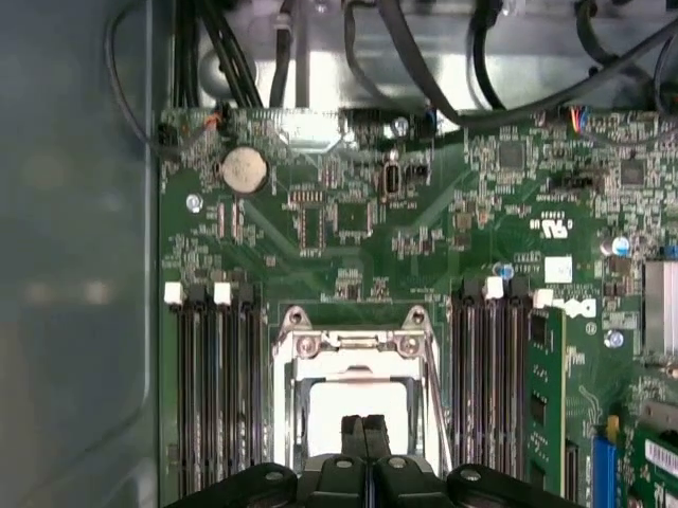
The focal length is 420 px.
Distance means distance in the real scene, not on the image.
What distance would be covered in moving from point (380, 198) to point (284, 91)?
75mm

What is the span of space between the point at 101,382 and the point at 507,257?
0.584 feet

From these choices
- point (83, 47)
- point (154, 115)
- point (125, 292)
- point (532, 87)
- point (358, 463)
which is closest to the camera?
point (358, 463)

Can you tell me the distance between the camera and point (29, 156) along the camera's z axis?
0.373 feet

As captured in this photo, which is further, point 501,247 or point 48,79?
point 501,247

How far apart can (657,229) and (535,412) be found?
0.350 ft

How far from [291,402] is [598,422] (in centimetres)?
14.6

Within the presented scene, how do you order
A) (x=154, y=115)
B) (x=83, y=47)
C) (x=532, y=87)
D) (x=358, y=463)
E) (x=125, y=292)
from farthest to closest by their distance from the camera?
(x=532, y=87)
(x=154, y=115)
(x=125, y=292)
(x=83, y=47)
(x=358, y=463)

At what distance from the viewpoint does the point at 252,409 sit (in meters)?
0.193

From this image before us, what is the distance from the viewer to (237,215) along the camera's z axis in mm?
195

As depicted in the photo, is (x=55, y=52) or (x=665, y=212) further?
(x=665, y=212)

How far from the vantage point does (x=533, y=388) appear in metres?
0.184

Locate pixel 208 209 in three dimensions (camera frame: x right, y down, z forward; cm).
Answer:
(-6.0, -2.4, 19.4)

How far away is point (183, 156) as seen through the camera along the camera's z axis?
0.194 m

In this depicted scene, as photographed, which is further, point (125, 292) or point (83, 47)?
point (125, 292)

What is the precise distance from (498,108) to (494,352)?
0.117 m

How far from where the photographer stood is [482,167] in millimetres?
197

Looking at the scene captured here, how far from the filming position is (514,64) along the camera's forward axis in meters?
0.211

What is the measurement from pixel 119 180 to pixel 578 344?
0.708 feet

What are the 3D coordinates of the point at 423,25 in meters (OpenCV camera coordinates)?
(0.043, -0.118, 0.211)

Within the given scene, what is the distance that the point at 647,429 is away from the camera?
17.1 centimetres

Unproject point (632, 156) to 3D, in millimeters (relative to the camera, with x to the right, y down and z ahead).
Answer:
(141, -50, 198)

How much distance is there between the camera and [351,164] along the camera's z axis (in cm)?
19.6
